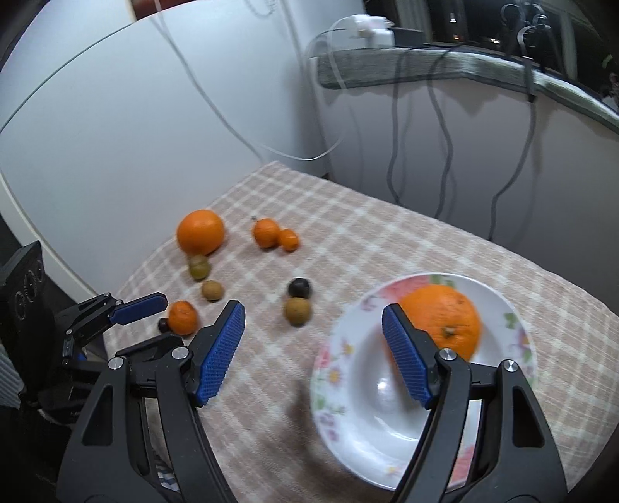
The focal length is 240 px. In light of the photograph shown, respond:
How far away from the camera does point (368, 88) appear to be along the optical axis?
1.231ft

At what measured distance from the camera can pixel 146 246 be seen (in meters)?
0.360

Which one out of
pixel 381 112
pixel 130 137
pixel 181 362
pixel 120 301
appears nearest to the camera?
pixel 181 362

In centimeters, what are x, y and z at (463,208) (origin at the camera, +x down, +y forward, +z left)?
(-7.3, 40.5, -30.4)

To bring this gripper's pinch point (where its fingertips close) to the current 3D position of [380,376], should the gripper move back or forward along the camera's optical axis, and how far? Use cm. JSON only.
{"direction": "forward", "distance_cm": 3.6}

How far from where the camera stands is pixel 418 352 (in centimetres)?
7.5

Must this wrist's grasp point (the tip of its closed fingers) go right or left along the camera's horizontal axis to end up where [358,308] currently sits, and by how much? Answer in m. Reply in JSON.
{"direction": "right", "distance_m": 0.036}

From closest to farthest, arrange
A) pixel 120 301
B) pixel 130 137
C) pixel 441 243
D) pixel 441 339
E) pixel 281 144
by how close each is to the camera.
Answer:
pixel 441 339 < pixel 120 301 < pixel 441 243 < pixel 130 137 < pixel 281 144

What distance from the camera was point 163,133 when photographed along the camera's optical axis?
306mm

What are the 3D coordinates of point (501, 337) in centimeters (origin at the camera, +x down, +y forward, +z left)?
(7.6, 13.7, -15.4)

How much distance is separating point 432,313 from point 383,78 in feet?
1.301

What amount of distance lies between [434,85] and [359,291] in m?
0.343

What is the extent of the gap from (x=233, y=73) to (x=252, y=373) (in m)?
0.469

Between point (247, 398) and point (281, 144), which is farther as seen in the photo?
point (281, 144)

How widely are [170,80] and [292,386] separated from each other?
1.493 ft

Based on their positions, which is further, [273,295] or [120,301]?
[273,295]

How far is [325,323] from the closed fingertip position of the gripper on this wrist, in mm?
96

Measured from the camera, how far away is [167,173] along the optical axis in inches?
13.49

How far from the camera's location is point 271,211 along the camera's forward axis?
0.356m

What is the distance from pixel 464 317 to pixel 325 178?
571 mm

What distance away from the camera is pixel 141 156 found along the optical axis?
0.295 metres

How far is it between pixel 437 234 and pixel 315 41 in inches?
19.51

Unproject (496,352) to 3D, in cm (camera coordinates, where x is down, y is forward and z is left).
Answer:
(8.7, 13.5, -15.0)

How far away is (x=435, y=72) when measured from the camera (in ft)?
0.856

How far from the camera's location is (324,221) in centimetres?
30.9

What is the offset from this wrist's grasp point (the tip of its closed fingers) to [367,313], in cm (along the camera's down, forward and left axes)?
(1.9, 5.4, -4.4)

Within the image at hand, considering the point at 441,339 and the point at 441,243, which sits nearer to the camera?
the point at 441,339
